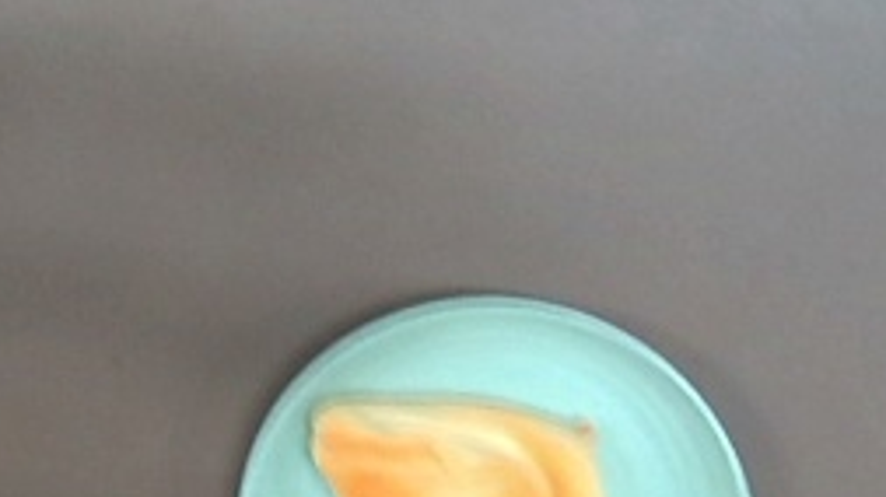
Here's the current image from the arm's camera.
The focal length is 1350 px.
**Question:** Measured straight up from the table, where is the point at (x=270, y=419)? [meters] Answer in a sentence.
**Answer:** Its height is 0.015 m.

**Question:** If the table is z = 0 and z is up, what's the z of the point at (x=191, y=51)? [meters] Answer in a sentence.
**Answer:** Its height is 0.000 m.

